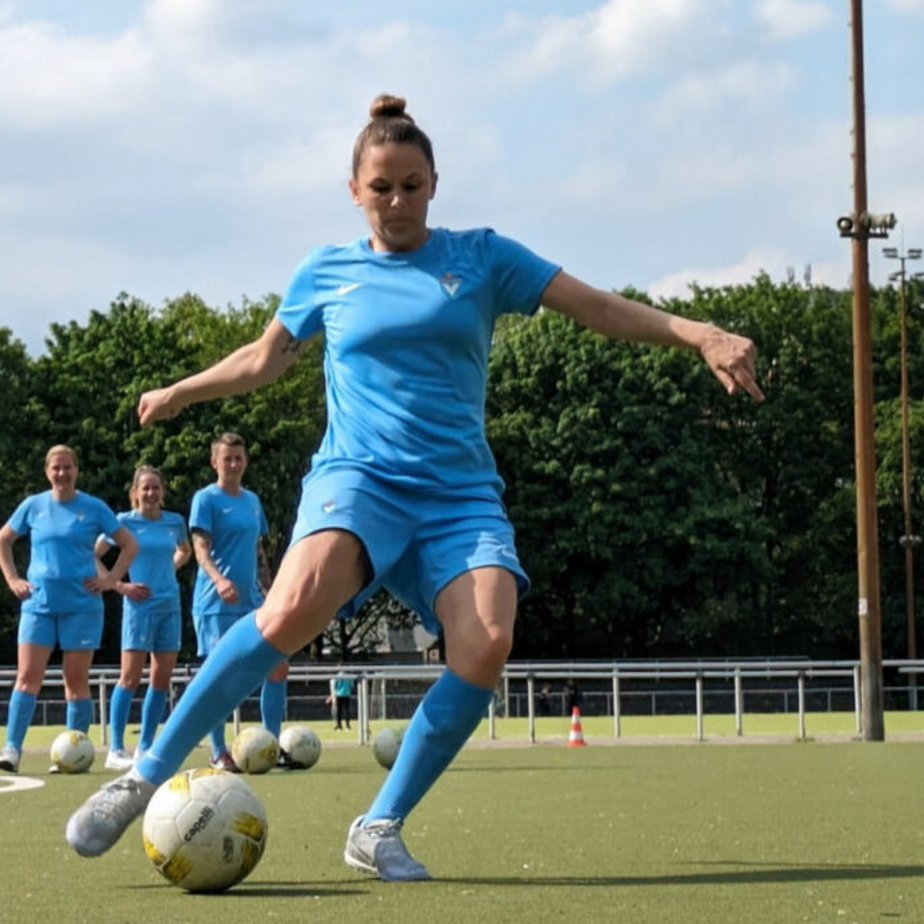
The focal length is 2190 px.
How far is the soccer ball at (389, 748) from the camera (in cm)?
1615.6
